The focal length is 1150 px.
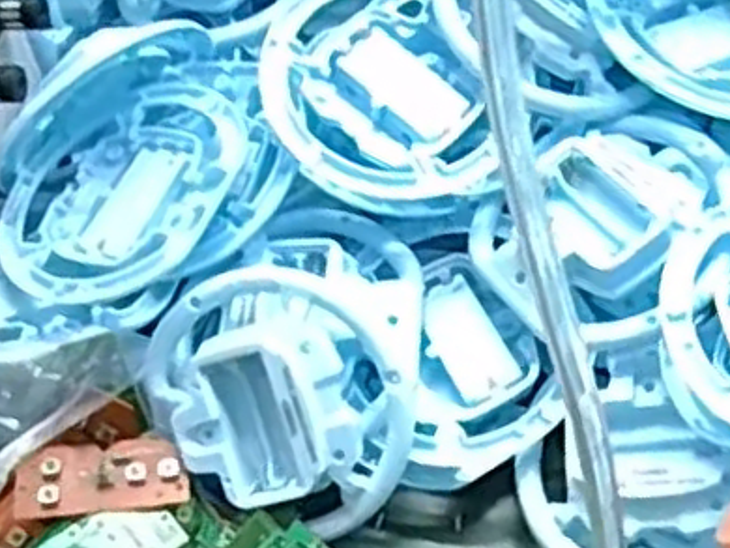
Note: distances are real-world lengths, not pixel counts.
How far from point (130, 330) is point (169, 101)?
0.106m

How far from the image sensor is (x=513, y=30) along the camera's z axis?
1.499 ft

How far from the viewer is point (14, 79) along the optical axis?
456 mm

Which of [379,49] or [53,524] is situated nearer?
[53,524]

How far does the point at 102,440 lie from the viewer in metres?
0.435

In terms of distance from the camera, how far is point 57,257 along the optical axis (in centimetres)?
45.8

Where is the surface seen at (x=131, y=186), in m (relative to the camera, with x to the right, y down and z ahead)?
(-0.092, -0.035, 0.469)

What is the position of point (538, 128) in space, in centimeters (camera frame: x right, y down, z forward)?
(7.0, -5.9, 46.2)

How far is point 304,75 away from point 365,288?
8.8 cm

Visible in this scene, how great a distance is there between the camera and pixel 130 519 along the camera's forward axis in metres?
0.417

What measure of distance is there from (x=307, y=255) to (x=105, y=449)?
0.343 feet

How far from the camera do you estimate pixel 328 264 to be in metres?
0.449

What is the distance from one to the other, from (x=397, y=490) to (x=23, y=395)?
136mm

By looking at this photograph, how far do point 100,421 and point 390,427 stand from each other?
108 mm

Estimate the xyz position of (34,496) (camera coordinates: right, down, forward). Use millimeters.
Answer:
(-117, 80, 420)

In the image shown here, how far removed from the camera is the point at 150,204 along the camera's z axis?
0.460 meters

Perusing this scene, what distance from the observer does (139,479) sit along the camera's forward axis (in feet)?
1.387

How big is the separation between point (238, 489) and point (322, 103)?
0.501 ft

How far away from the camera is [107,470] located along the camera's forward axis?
1.391 feet

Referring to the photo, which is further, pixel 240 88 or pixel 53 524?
pixel 240 88
